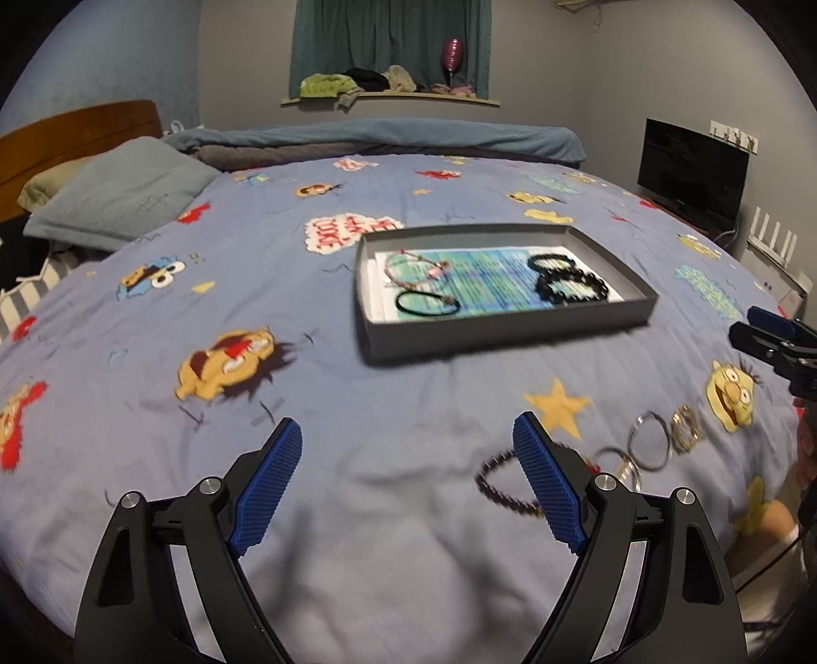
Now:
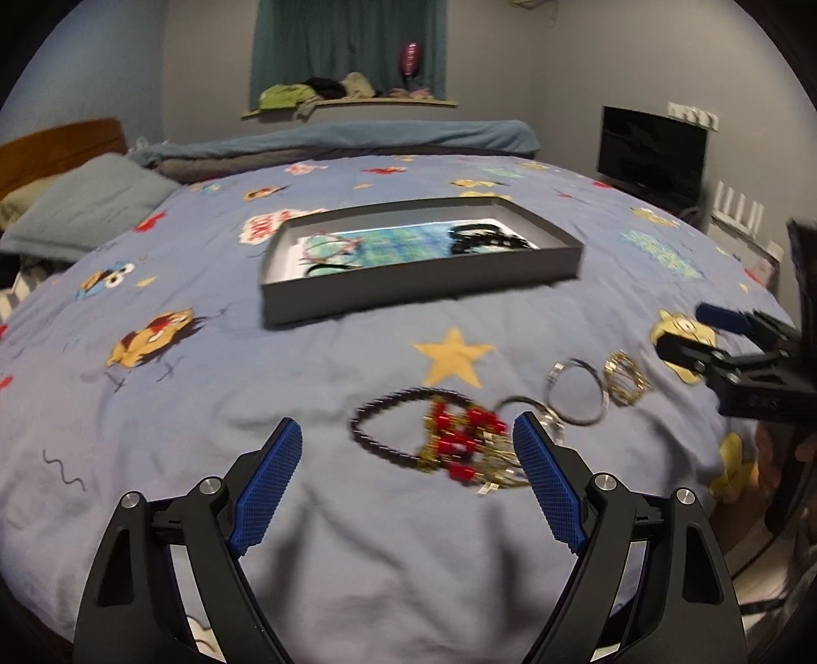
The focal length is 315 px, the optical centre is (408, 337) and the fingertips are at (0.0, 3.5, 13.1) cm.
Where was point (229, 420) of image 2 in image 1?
[357, 478]
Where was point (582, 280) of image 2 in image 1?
[653, 328]
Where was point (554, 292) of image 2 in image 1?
[632, 342]
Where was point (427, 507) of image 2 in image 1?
[543, 549]
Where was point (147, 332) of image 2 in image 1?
[221, 355]
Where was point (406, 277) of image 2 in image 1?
[510, 323]
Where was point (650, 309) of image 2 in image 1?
[706, 360]
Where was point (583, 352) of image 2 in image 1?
[657, 405]
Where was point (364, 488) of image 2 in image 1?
[492, 535]
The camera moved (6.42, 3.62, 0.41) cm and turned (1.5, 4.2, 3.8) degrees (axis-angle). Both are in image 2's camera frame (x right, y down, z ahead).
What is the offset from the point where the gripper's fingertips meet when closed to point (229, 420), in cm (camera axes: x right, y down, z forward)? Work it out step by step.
Same point in image 1: (357, 478)
Lens distortion: too large to triangulate
Depth ≈ 14.8 cm
Right of the camera ≈ -9.8 cm
Down from the camera ≈ 4.5 cm
Offset = (right, down, depth) - fingertips = (-9.8, 4.5, 14.8) - (0.0, 3.5, 13.1) = (-9.8, 1.0, 1.7) cm
Between the fingers? no
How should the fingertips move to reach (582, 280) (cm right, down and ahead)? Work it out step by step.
Same point in image 1: (653, 328)
Lens distortion: large, but it mostly cancels out here
Without the rotation = (653, 328) rotated by (-1.5, -4.2, -3.8) degrees = (617, 322)
Disparity in y = 322 - 280 = 42 px
Pixels from centre = 322 - 337 = -15 px
Depth = (focal length × move down - pixels from centre × move ahead) / disparity = (315 × 3.62 - (-15) × 0.41) / 42 = (1140.3 - (-6.15)) / 42 = 1146.45 / 42 = 27.3 cm
Right of the camera ≈ 17.1 cm
Down from the camera ≈ -5.6 cm
Offset = (right, down, depth) - fingertips = (17.1, -5.6, 27.3) - (0.0, 3.5, 13.1) = (17.1, -9.1, 14.2) cm
Between the fingers? no
